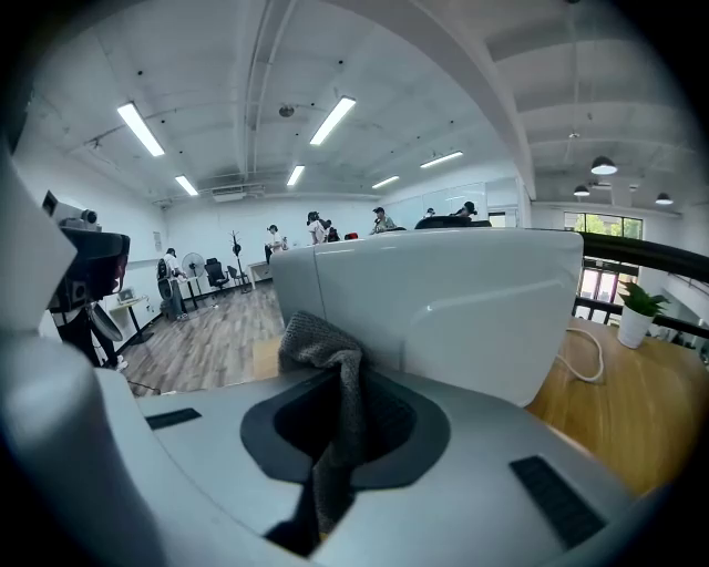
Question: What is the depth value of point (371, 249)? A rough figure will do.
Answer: 0.1 metres

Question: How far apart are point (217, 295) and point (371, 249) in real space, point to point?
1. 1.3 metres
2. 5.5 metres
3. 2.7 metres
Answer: 2. 5.5 metres

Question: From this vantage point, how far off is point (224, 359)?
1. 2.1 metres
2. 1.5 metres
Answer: 2. 1.5 metres

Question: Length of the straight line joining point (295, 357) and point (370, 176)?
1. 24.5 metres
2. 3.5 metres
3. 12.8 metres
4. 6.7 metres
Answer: 4. 6.7 metres

